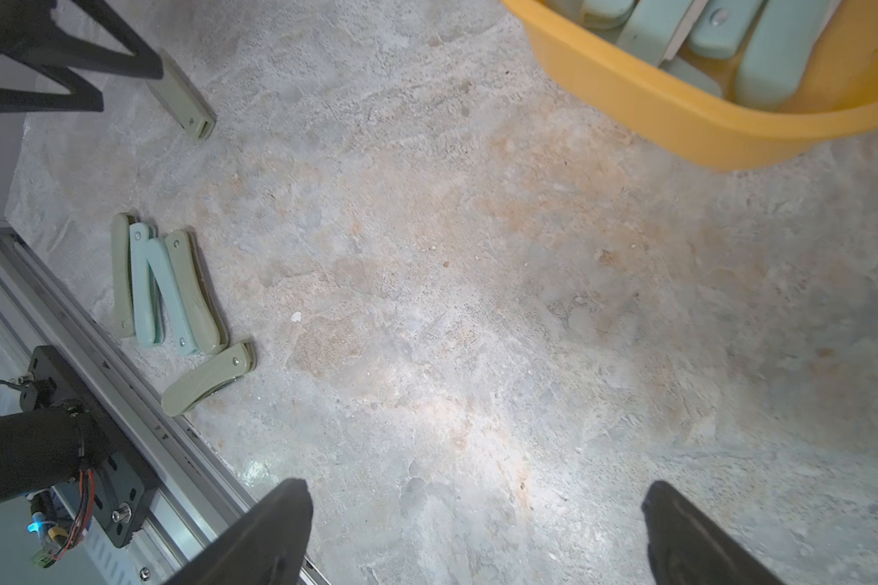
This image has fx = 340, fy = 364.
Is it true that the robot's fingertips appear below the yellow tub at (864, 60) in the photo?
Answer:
yes
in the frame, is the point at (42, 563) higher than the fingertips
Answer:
no
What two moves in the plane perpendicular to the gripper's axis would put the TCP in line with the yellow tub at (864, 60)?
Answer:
right by 16cm and up by 11cm
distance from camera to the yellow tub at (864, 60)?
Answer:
14cm
